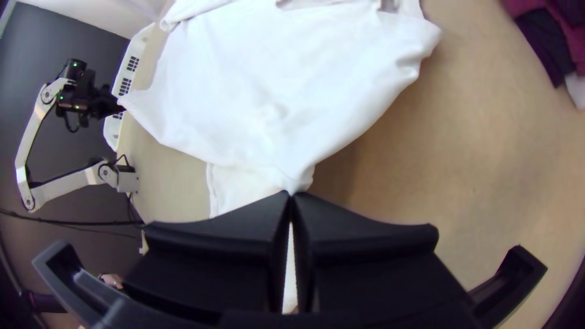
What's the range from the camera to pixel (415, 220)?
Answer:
around 0.153 m
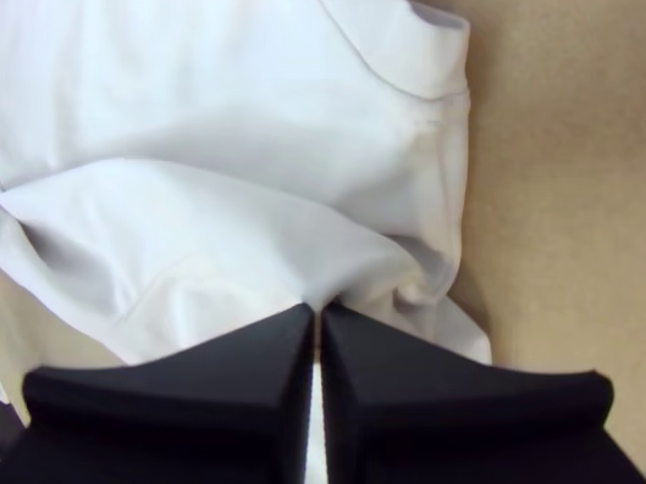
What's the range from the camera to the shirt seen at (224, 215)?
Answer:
around 0.150 m
